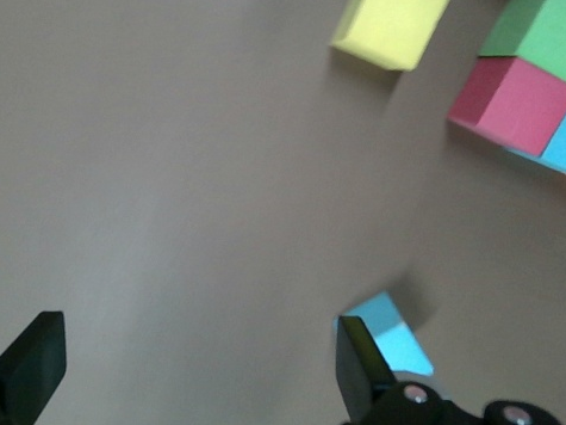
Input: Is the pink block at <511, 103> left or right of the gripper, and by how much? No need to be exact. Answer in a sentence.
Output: The left/right displacement of the pink block at <511, 103> relative to the tool tip is 23 centimeters to the right.
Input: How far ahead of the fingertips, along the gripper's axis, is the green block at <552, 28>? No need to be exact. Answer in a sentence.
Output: The fingertips would draw level with the green block at <552, 28> after a forward move of 20 centimeters.
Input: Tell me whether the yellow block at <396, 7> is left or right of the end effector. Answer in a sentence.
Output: With the gripper as reference, the yellow block at <396, 7> sits to the right.
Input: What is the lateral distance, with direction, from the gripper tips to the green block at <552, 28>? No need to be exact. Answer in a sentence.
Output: The horizontal offset in the image from the tool tip to the green block at <552, 28> is 26 centimeters to the right.
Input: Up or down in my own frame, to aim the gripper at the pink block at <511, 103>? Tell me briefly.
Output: Shift up.
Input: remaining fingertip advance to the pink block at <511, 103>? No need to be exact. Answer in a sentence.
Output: The pink block at <511, 103> lies ahead of the gripper tips, along the gripper axis, by 21 centimeters.
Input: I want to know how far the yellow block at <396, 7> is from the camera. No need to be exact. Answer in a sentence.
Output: The yellow block at <396, 7> appears at a camera distance of 35 centimeters.
